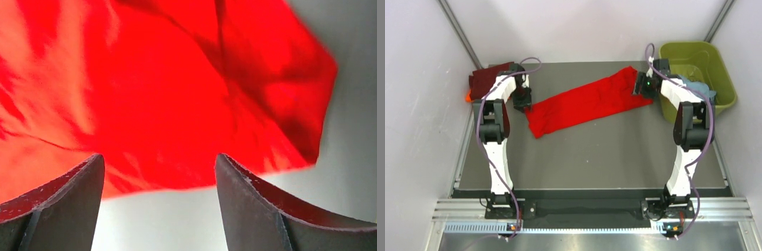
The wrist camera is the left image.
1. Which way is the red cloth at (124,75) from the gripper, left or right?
left
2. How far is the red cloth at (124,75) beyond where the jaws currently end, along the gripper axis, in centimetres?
approximately 8.1 centimetres
